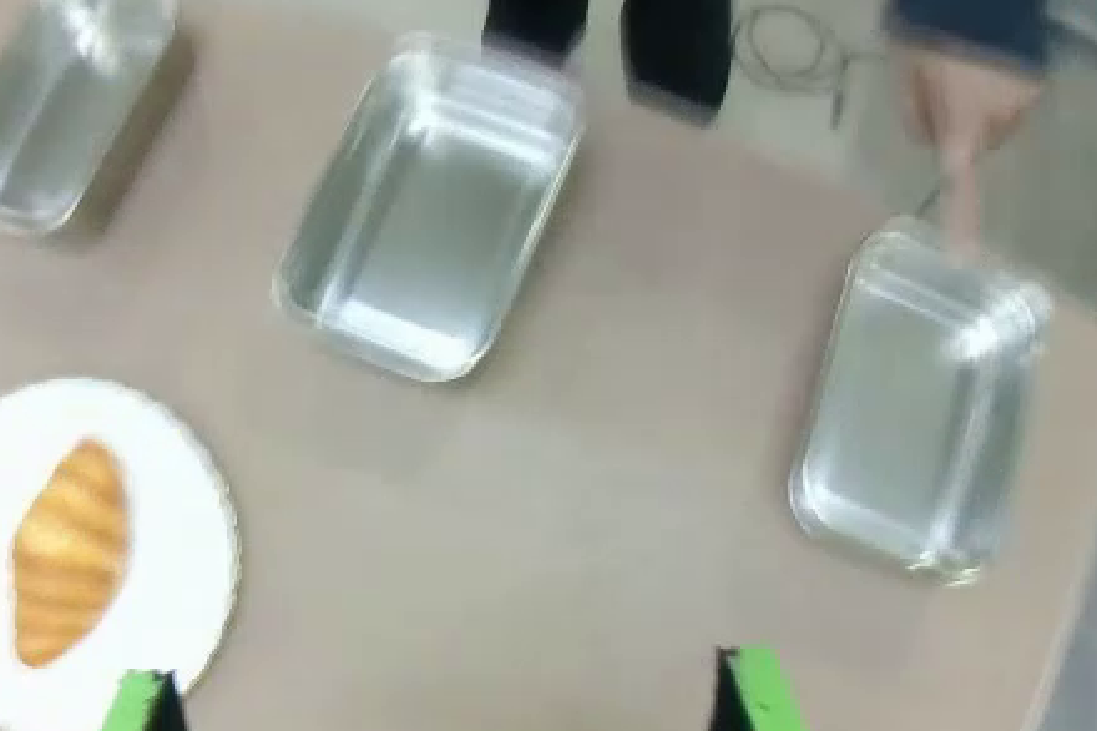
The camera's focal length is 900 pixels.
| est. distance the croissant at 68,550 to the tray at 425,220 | 11.3 in |
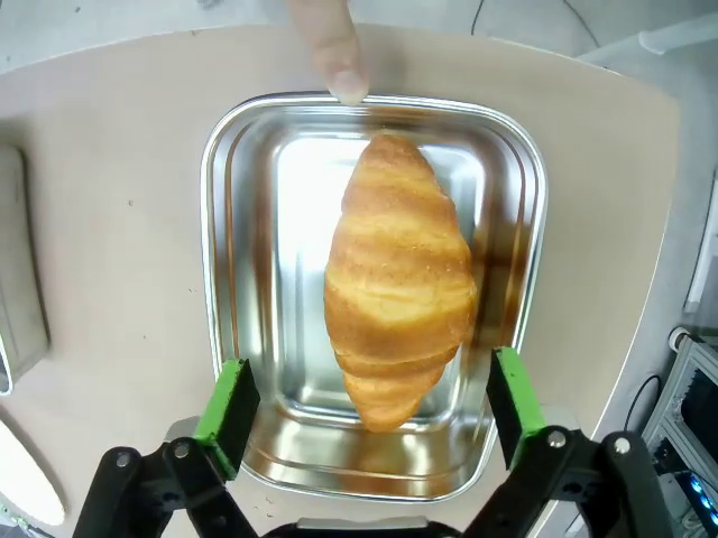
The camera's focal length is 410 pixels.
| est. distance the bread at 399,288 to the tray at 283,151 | 3.3 in |
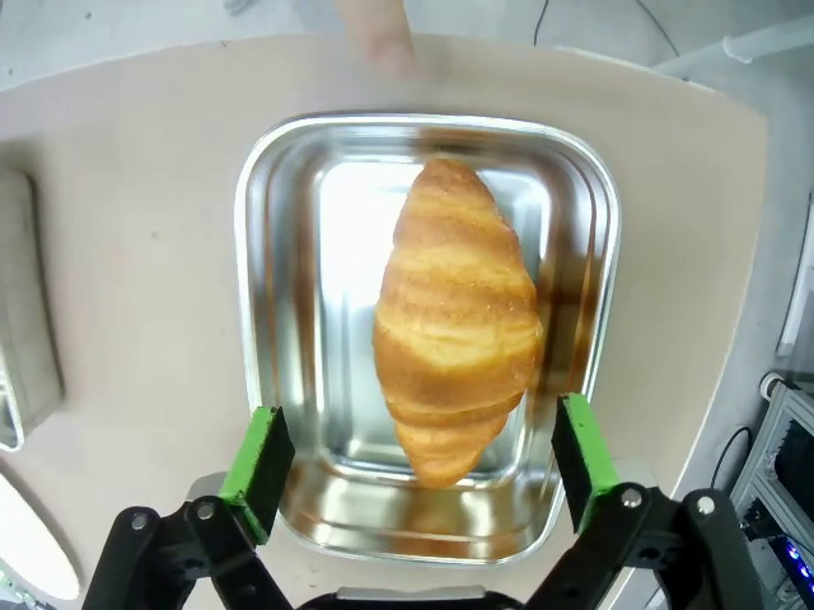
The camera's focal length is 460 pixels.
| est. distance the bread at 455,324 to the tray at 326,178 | 3.3 in |
